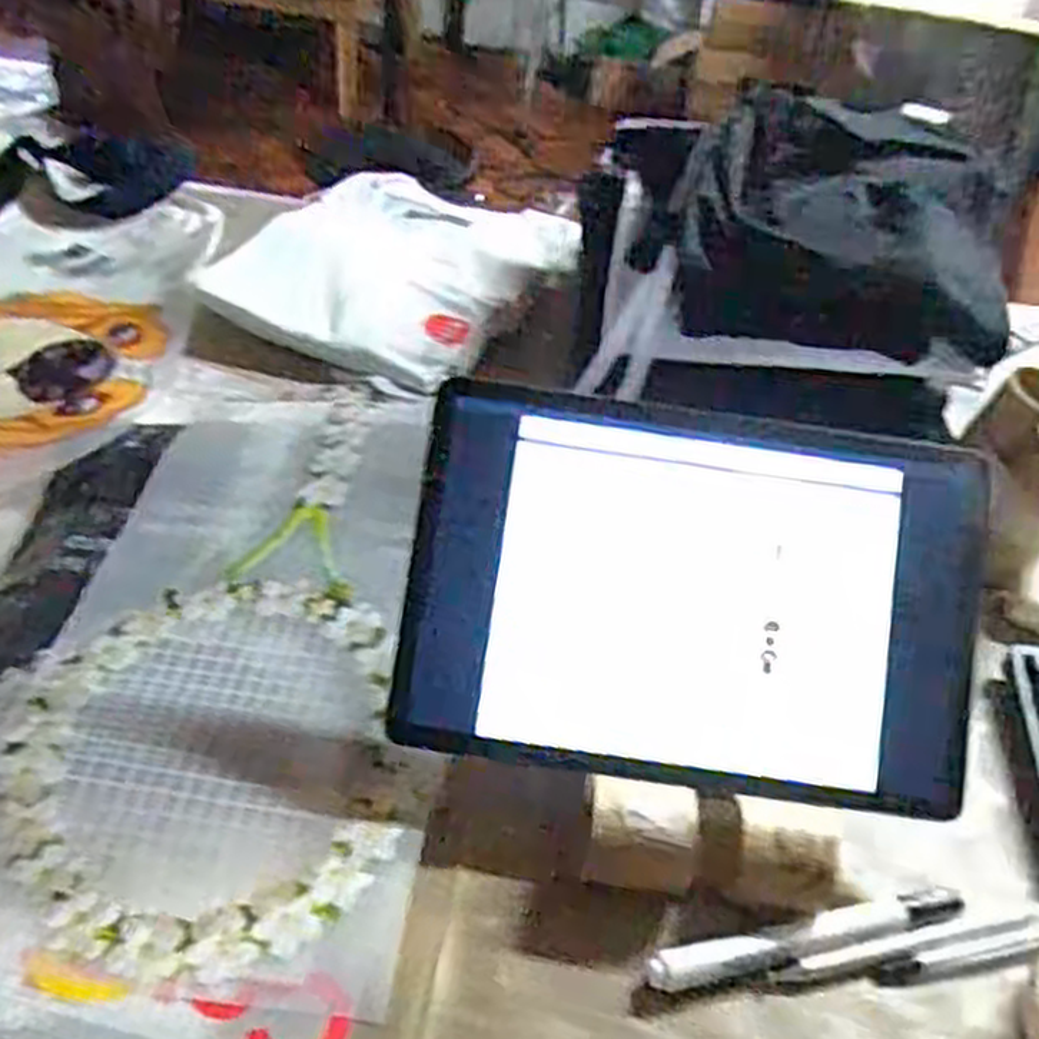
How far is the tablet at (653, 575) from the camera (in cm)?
46.8
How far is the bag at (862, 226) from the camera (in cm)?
62.1
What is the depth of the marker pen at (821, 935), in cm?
43.5
